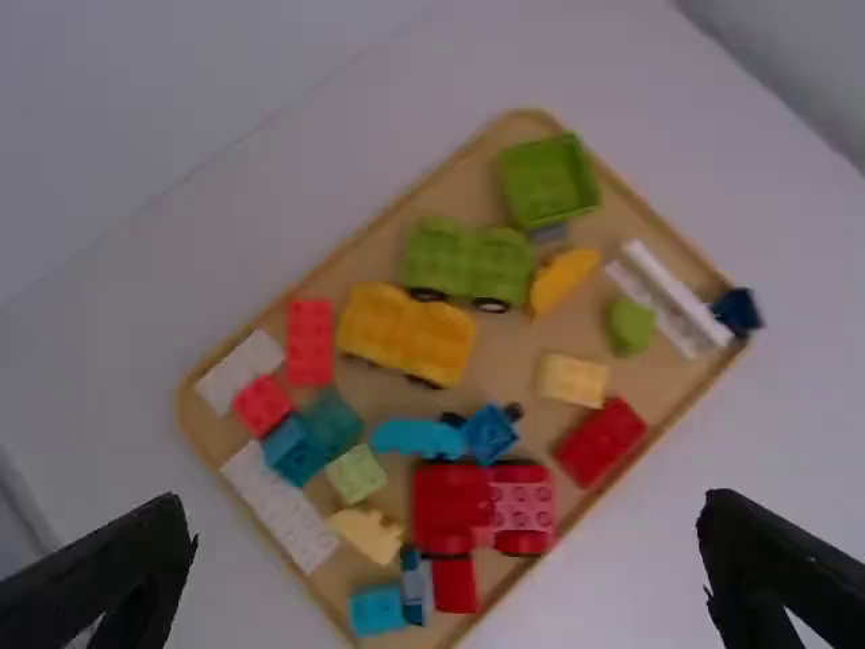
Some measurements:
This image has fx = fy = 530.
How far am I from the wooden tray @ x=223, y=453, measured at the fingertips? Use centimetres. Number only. 33.0
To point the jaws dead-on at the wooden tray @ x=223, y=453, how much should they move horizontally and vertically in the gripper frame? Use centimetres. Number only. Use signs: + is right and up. [-15.9, -17.4]
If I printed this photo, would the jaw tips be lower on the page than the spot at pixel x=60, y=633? no
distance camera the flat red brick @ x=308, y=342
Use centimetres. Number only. 39.2
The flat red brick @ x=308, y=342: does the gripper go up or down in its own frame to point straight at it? down
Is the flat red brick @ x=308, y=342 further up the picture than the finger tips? yes
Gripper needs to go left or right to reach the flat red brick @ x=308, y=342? left
